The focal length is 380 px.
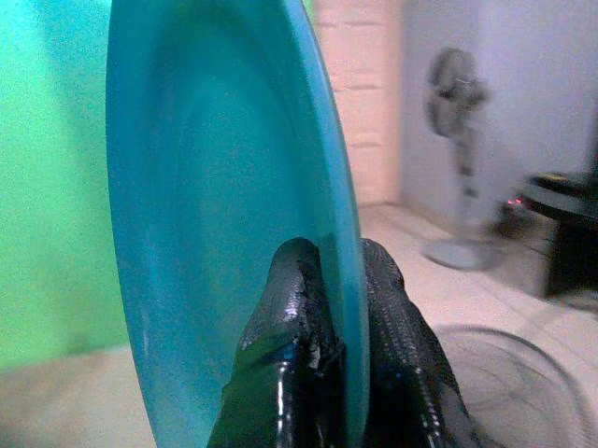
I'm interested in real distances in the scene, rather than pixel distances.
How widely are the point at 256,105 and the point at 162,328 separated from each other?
0.14 m

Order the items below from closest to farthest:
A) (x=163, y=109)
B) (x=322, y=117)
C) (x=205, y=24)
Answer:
(x=322, y=117) → (x=205, y=24) → (x=163, y=109)

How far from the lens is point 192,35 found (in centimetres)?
12.7

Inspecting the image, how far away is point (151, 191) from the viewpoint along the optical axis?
0.634 feet

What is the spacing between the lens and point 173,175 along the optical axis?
0.18 metres

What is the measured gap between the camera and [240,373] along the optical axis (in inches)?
2.41

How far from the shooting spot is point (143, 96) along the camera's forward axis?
0.17 metres

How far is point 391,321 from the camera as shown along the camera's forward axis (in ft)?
0.21

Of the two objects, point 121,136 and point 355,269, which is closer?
point 355,269

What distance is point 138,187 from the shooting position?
0.20 m

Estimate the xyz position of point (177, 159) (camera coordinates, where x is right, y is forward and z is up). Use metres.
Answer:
(-0.056, 0.174, 0.028)

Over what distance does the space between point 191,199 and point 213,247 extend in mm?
26

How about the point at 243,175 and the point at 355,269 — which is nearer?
the point at 355,269

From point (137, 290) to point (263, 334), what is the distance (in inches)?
6.56

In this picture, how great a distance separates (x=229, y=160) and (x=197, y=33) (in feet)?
0.14

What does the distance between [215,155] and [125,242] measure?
0.10m

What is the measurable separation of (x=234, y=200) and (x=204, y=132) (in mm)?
33

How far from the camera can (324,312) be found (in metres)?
0.07

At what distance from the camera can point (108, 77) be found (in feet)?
0.55

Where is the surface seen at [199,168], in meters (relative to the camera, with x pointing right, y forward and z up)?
(-0.042, 0.158, 0.021)

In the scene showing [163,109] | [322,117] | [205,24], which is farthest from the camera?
[163,109]

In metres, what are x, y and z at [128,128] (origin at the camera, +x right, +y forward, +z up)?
(-0.083, 0.183, 0.044)

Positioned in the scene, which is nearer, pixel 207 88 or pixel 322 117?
pixel 322 117
